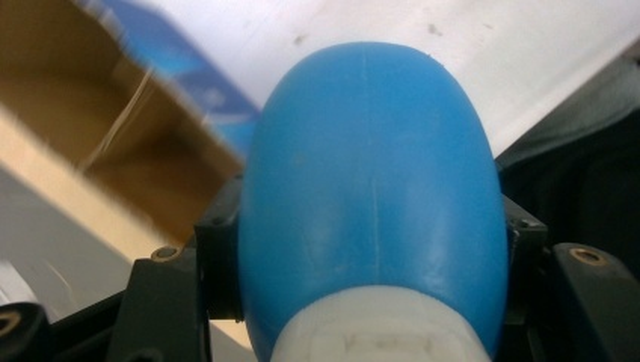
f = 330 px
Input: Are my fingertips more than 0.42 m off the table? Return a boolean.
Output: false
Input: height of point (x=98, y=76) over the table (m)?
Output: 0.03
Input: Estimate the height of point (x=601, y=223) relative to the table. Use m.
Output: 0.04
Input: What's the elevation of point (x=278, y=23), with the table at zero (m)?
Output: 0.00
